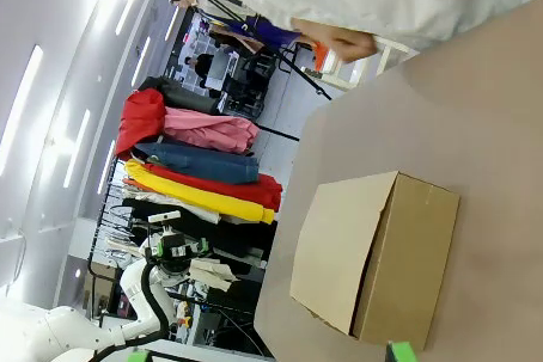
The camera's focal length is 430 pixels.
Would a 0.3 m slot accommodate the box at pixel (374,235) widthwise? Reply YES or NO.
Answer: YES
